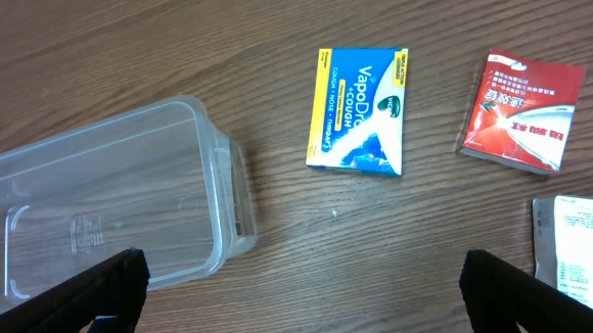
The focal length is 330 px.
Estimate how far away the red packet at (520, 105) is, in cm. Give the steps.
Physical size ≈ 8.7 cm
Edge pixels: (505, 164), (532, 60)
Size in pixels = √((532 - 505)² + (164 - 60)²) = 107 px
Distance from the camera = focal length · physical size / size in pixels = 330 · 8.7 / 107 = 26.8 cm
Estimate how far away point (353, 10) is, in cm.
34.3
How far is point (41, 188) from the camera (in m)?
0.37
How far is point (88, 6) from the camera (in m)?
0.43
